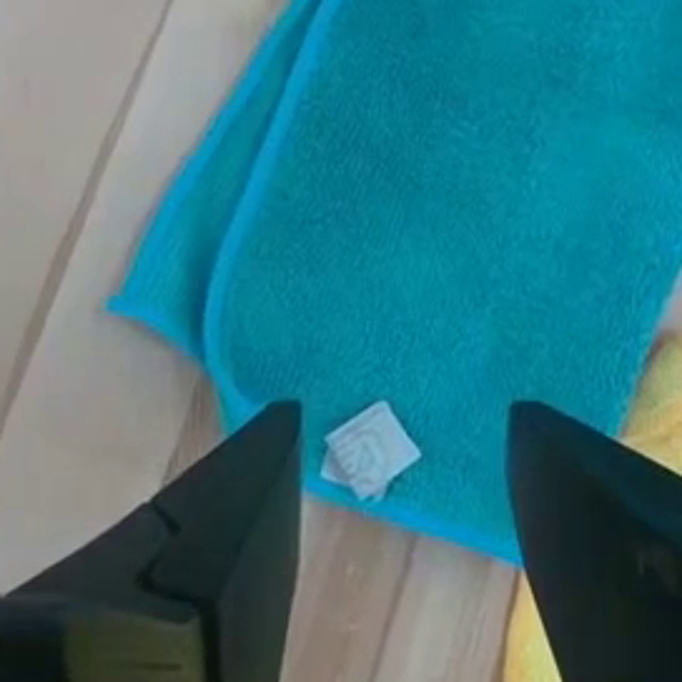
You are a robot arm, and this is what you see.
Operator: Estimate the small white tag's real width, not how big it looks in the image.
Robot: 0.026 m.
